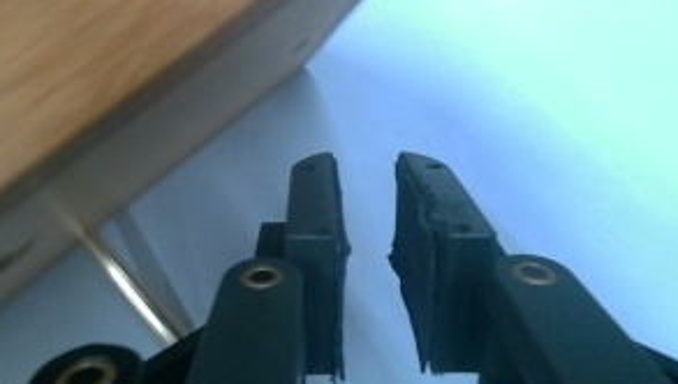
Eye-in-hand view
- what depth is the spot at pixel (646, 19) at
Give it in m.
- Somewhere near 0.175 metres.
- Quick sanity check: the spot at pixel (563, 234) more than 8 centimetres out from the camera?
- Yes
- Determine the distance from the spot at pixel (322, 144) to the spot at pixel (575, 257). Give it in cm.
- I get 8.3 centimetres.
